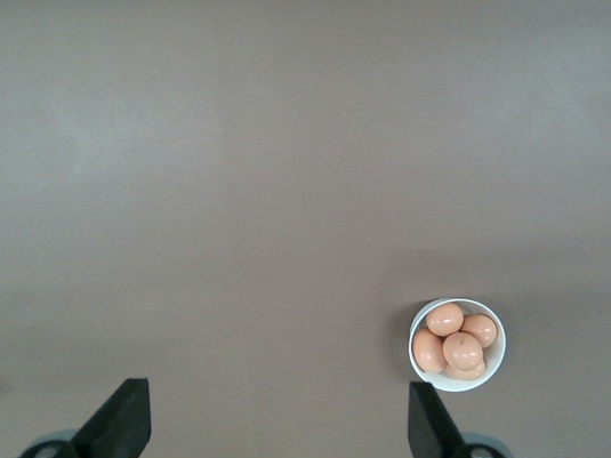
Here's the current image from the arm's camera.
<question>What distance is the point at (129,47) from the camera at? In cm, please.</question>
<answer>Roughly 54.1 centimetres</answer>
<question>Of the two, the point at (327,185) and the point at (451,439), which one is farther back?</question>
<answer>The point at (327,185)</answer>
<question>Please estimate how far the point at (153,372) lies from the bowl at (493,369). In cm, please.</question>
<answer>Roughly 43.6 centimetres</answer>
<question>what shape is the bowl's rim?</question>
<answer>round</answer>
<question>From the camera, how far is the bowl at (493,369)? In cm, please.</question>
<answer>Roughly 53.2 centimetres</answer>
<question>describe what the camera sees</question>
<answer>A white bowl of brown eggs sits on a plain grey-brown surface, with two dark gripper fingers at the bottom edge.</answer>
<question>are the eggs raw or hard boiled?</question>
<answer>can't tell from a photo</answer>
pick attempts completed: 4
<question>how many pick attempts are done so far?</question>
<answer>4 attempts</answer>
